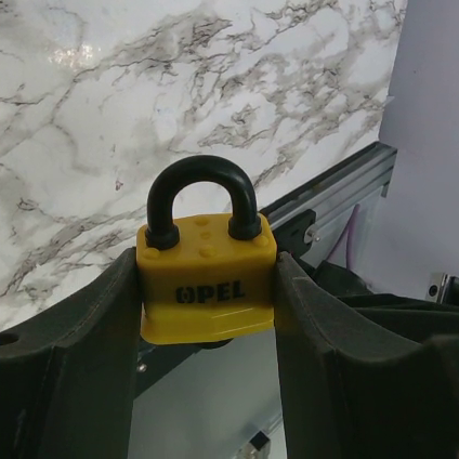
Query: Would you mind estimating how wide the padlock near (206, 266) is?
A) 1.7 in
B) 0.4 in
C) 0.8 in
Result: A
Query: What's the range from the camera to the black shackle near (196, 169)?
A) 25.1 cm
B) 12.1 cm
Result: B
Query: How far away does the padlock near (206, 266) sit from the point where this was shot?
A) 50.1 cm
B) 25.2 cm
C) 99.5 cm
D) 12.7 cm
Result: D
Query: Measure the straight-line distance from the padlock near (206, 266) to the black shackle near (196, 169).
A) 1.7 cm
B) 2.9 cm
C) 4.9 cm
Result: B
